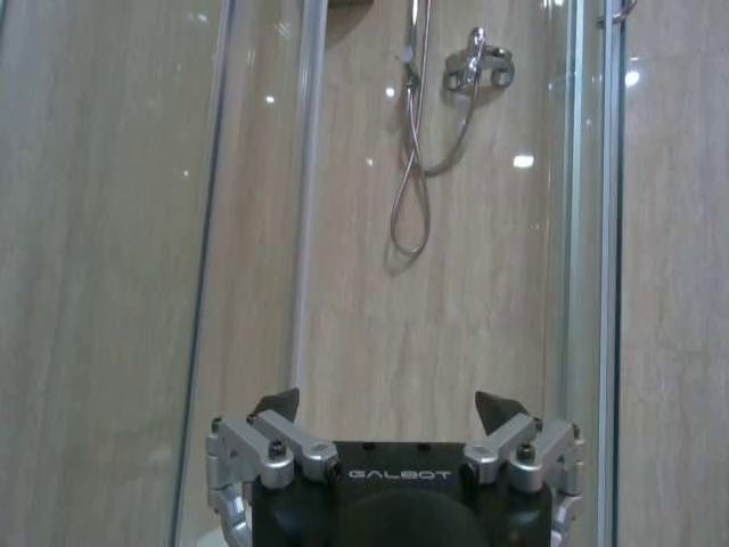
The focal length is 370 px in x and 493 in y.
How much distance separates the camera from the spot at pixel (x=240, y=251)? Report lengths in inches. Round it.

40 inches.

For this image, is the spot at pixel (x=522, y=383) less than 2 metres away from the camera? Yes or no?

Yes.

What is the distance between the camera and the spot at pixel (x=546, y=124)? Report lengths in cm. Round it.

112 centimetres.

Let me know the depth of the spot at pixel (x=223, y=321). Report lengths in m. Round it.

0.97 metres.

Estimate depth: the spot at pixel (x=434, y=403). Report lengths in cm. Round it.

108 centimetres.

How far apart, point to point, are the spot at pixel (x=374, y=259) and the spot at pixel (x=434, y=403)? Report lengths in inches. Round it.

15 inches.

